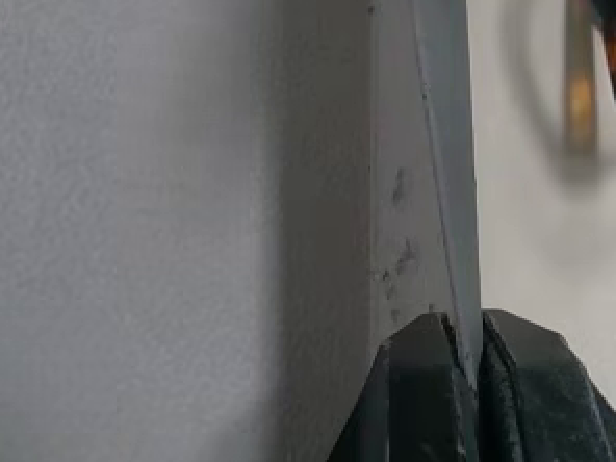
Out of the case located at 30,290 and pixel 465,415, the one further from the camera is the case located at 30,290.
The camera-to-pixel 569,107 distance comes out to 138 mm.
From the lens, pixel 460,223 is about 94 mm away.
